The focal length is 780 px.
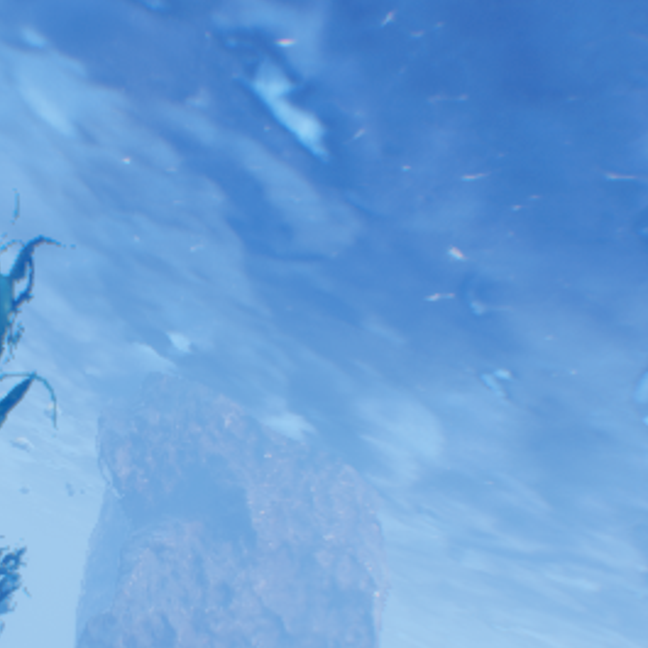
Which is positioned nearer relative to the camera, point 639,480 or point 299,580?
point 639,480

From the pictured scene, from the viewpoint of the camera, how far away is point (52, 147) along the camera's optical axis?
615 inches

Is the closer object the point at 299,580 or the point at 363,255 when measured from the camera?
the point at 363,255

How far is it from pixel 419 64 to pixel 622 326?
19.4ft

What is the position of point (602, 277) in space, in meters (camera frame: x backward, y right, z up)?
(-13.70, 4.09, 0.51)

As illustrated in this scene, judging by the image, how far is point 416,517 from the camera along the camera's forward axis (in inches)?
1060

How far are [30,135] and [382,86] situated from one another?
7.40 m

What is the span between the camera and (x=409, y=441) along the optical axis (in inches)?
855

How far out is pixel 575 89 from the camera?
36.1 feet

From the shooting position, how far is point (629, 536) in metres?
21.9

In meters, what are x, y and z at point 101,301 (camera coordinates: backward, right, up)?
(-21.04, -6.04, 0.58)

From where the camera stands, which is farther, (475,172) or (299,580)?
(299,580)

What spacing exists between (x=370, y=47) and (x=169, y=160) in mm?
4732

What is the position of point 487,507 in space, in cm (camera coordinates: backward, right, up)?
(-2380, 464, -549)

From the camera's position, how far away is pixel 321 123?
12.8m

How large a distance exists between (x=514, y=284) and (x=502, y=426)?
5.52m

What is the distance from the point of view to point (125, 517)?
83.0ft

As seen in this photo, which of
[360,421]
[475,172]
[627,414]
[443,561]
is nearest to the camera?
[475,172]

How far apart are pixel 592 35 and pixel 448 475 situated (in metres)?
14.4

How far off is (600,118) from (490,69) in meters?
1.46

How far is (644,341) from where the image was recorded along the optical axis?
14704 mm

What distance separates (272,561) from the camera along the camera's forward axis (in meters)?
22.0

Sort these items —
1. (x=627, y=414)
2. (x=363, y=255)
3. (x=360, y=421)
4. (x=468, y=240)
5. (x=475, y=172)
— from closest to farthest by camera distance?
(x=475, y=172) < (x=468, y=240) < (x=363, y=255) < (x=627, y=414) < (x=360, y=421)
